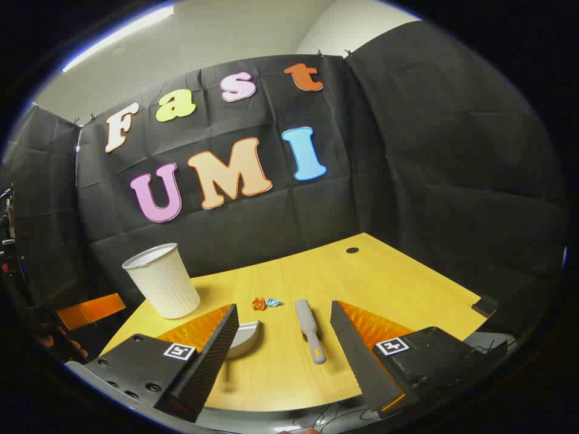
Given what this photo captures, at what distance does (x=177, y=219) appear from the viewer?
2.800 feet

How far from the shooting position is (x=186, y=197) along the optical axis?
2.806 feet

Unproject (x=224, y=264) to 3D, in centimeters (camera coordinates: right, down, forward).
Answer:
(-33.9, 27.9, 93.4)

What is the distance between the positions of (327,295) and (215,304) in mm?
397

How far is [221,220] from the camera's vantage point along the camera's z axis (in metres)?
0.904

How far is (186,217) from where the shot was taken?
2.834 feet

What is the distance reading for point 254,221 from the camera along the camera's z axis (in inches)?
37.07

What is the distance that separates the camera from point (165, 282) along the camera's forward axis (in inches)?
18.81

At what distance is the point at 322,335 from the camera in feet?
1.207

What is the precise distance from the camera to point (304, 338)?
1.196 ft

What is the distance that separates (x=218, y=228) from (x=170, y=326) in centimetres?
57.1

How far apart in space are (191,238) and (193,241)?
20 mm

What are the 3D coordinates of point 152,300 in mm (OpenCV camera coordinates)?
(-450, 311, 460)

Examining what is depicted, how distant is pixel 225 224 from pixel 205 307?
18.49 inches

